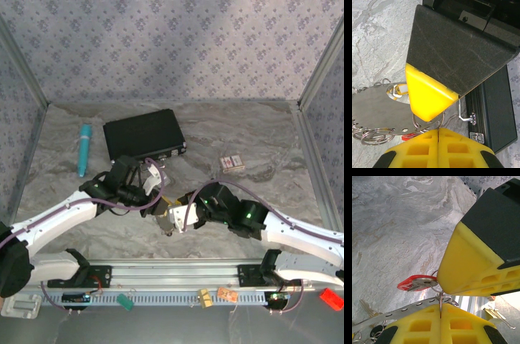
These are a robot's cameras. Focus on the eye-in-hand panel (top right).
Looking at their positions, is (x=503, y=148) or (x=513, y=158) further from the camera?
(x=513, y=158)

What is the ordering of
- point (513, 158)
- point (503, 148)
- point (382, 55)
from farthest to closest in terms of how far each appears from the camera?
point (513, 158)
point (503, 148)
point (382, 55)

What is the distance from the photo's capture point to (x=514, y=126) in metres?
0.47

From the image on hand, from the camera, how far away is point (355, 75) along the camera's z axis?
0.22m

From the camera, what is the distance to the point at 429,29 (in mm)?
73

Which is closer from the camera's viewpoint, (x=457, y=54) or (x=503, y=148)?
(x=457, y=54)

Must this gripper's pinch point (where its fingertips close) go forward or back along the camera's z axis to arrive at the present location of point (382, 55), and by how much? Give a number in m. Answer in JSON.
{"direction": "forward", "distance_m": 0.163}

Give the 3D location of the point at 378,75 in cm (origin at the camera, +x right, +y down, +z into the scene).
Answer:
(-10.4, -1.5, 24.6)

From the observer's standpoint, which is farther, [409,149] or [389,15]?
[389,15]

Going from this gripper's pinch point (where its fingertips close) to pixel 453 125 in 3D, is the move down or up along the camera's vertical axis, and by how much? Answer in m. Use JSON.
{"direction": "down", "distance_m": 0.073}

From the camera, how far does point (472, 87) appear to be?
6.7cm

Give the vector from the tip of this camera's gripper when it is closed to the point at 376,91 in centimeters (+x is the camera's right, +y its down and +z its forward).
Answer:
(-9.8, -2.3, 13.1)

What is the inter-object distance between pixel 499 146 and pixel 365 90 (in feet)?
1.19

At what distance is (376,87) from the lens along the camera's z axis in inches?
9.26

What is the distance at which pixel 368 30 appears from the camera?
0.807 feet

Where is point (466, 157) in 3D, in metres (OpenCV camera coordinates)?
(0.013, 0.032, 0.059)

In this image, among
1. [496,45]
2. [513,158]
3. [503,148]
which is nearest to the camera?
[496,45]

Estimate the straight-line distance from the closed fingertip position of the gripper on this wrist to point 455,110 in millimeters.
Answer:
284

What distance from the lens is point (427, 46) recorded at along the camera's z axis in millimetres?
73

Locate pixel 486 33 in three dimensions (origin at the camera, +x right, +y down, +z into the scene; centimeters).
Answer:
(2.5, -2.5, 6.9)

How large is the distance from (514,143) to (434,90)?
2.156ft

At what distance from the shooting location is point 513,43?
6.7cm

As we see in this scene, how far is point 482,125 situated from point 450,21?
339mm

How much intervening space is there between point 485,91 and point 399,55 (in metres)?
0.24

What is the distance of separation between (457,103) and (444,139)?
308 mm

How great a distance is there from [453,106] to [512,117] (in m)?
0.24

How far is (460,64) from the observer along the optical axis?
0.07 m
